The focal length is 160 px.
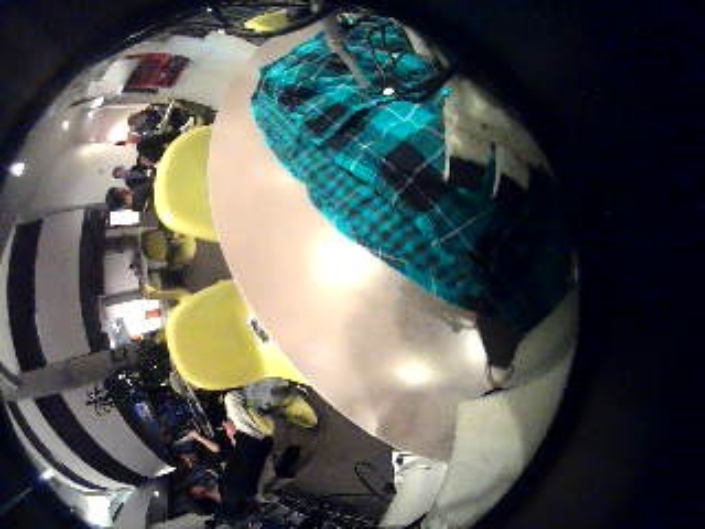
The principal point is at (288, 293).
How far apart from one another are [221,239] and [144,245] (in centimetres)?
241.4

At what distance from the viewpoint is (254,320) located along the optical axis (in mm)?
754

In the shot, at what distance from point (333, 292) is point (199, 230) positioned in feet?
1.310

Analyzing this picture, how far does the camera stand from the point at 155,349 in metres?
2.722

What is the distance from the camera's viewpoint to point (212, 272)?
2053 millimetres

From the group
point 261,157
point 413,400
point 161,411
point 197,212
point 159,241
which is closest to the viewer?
point 413,400

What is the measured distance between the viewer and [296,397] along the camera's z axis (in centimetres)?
126.4

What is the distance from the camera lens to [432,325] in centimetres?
9.6

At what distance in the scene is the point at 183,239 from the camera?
2.344 m

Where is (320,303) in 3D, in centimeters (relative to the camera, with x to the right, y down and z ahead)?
(3.3, 1.0, 15.8)

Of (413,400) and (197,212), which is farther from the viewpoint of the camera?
(197,212)

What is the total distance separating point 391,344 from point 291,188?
0.583 ft

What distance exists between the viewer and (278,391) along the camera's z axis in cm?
108.7

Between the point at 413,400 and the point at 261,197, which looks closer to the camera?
the point at 413,400

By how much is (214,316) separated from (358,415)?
676 millimetres

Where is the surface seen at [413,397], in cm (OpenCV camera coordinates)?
(11.1, 9.3, 10.7)

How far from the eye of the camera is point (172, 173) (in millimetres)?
356

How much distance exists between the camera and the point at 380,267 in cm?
11.7

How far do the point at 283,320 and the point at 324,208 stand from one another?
0.129 meters

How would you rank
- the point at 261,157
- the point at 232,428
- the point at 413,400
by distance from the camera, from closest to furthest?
the point at 413,400 < the point at 261,157 < the point at 232,428

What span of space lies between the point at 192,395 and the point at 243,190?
1464 millimetres

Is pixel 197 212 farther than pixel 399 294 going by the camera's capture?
Yes

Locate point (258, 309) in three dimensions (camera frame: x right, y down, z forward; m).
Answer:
(-0.038, 0.022, 0.221)
